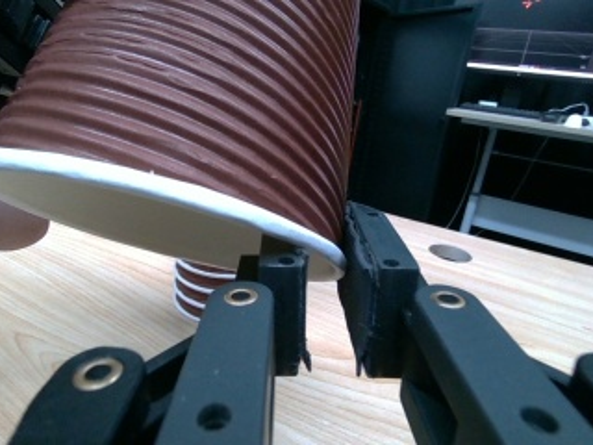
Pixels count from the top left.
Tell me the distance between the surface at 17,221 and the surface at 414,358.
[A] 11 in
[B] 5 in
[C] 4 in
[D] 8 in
[B] 5 in
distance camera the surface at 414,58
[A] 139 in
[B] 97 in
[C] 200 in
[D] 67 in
[D] 67 in
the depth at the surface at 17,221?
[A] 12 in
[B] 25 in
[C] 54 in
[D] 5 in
[D] 5 in
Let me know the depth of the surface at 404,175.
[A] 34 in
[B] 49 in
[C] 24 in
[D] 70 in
[D] 70 in
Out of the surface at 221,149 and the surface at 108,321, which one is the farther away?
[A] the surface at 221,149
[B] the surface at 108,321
[B] the surface at 108,321
